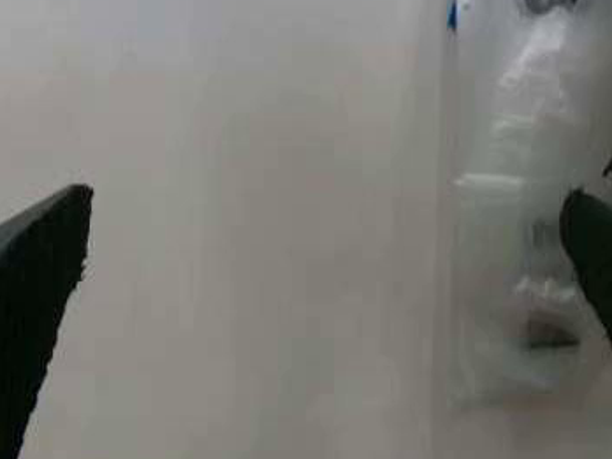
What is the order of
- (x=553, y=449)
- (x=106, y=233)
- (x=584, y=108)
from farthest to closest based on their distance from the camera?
(x=553, y=449) → (x=106, y=233) → (x=584, y=108)

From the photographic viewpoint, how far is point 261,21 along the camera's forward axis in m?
0.444

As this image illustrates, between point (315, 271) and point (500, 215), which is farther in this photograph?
point (315, 271)

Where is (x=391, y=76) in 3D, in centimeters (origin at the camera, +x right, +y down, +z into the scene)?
(6.8, -9.2, 46.0)

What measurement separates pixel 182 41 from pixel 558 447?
456mm

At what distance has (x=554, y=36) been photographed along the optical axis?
404mm

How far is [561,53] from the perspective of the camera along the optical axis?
40.7 centimetres

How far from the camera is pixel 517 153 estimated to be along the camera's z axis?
42.1cm

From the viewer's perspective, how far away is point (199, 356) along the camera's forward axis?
1.763 feet

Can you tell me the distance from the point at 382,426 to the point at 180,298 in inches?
8.51

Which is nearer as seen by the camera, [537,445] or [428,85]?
[428,85]

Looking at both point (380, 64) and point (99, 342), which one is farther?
point (99, 342)

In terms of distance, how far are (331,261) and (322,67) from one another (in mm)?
129

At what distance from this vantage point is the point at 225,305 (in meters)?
0.521

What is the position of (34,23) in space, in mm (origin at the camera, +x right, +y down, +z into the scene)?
(-216, -123, 440)

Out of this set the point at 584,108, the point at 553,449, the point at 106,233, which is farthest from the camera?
the point at 553,449

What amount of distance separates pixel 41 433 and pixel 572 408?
0.518 m

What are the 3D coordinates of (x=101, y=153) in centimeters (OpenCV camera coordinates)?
(-17.3, -4.8, 47.4)

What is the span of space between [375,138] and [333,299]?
0.388ft

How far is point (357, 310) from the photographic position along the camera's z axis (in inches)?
20.67

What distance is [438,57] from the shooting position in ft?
1.494

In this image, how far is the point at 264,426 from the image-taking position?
56.4cm

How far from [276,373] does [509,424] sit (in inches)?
8.91
